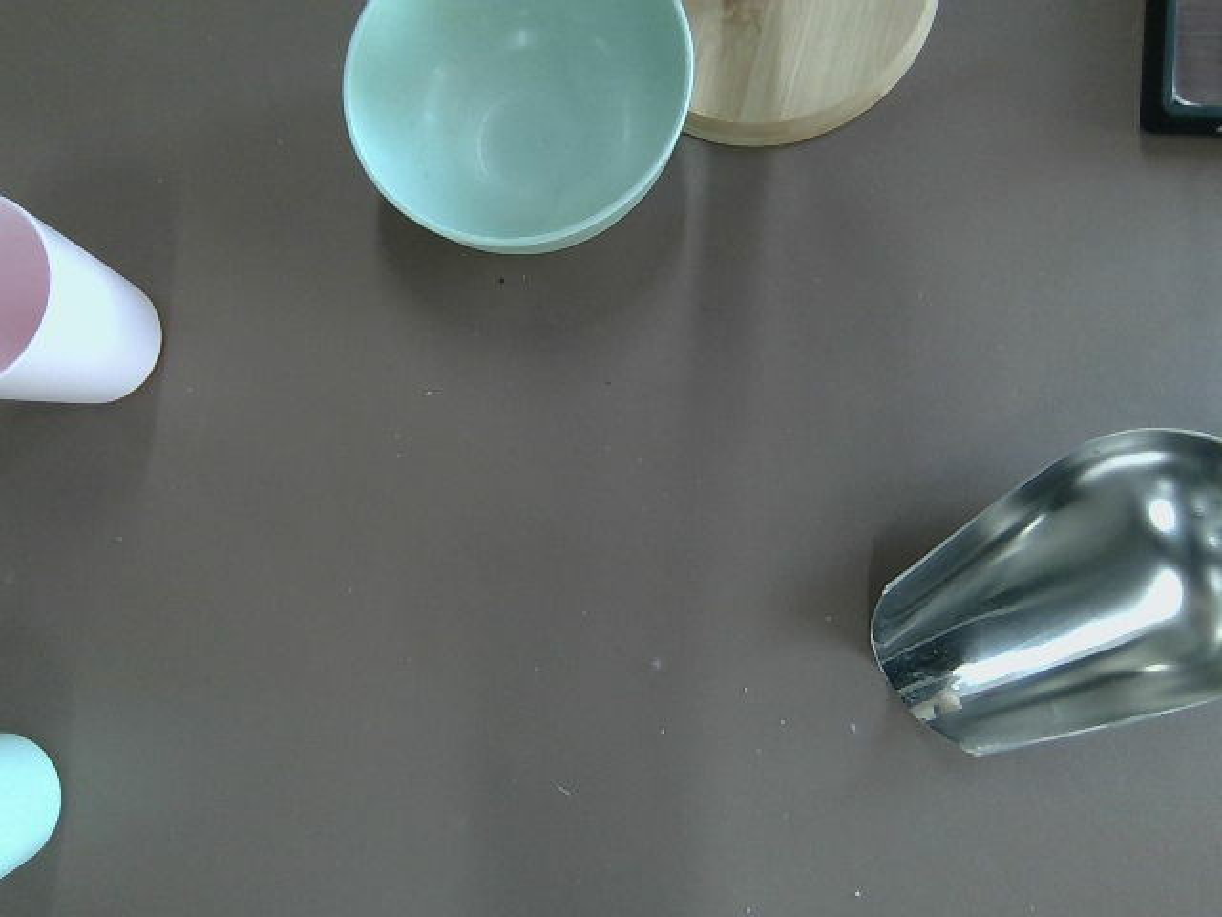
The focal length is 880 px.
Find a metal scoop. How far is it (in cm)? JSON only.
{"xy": [1060, 600], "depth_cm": 29.9}
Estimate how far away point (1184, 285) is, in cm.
35.0
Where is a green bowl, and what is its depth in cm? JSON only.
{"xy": [518, 117], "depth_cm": 37.8}
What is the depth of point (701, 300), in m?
0.371
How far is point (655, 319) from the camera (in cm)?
37.2
